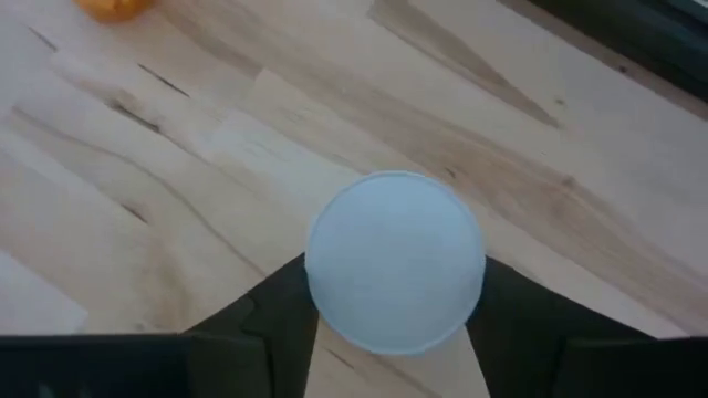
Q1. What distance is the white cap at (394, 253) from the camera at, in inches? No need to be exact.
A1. That's 3 in.

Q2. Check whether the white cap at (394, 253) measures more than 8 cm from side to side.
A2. No

